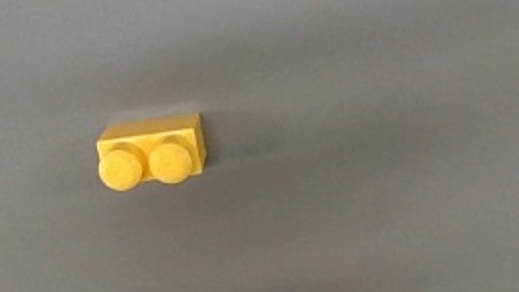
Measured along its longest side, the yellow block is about 6.5 centimetres.
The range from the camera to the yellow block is 47.3 centimetres.
